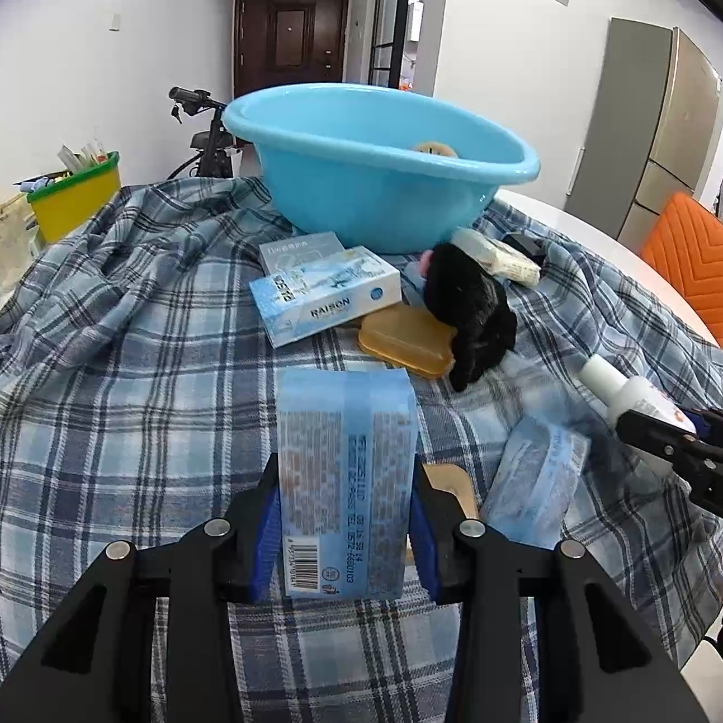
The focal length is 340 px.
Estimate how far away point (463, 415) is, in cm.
18.7
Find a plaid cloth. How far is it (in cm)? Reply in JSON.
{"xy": [113, 406], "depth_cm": 17.0}
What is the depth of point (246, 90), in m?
2.726
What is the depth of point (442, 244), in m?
0.207
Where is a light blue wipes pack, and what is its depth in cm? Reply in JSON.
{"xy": [345, 429], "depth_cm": 9.5}
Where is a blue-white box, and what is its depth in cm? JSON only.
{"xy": [299, 302], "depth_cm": 19.3}
